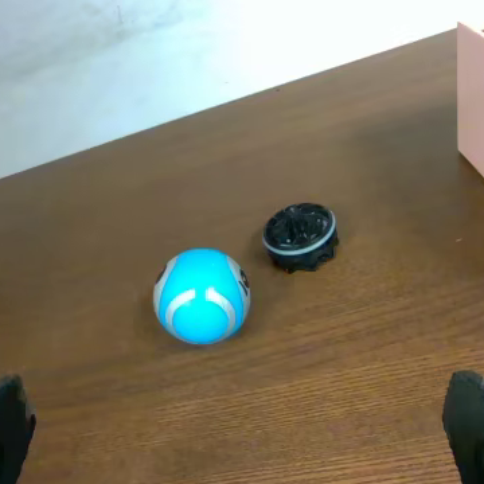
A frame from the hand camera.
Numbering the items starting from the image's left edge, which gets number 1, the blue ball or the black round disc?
the blue ball

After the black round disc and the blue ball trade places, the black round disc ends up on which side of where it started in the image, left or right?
left

